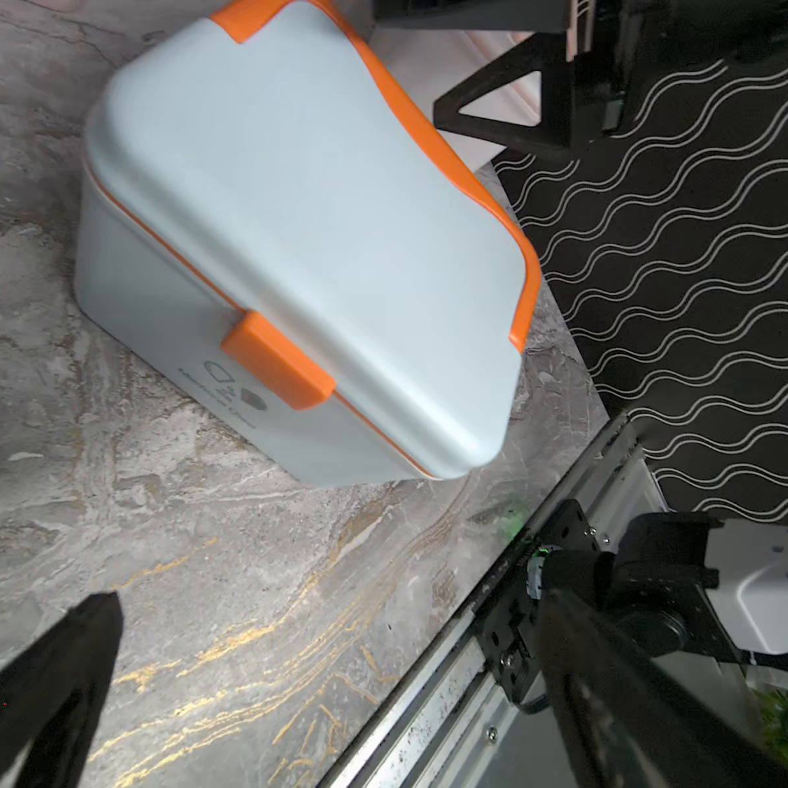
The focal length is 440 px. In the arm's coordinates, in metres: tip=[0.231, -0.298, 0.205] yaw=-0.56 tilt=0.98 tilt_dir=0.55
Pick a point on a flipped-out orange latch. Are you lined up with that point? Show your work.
Flipped-out orange latch: pixel (257, 346)
Going straight down, the gripper lands at: (141, 582)
Error right in the picture ≈ 0.004 m
Error up in the picture ≈ 0.085 m
Picture right, in the arm's axes = (cos(yaw), sin(yaw)) = (cos(-0.56), sin(-0.56)) = (0.847, -0.531)
Picture up, in the arm's axes = (-sin(yaw), cos(yaw)) = (0.531, 0.847)
Move = error right × picture right + error up × picture up = 0.004 × (0.847, -0.531) + 0.085 × (0.531, 0.847) = (0.049, 0.070) m
New position = tip + move = (0.231, -0.298) + (0.049, 0.070) = (0.280, -0.228) m
Length of the move = √(0.049² + 0.070²) = 0.085 m
Lined up (within 0.02 m)? 0.085 ≥ 0.02, so no
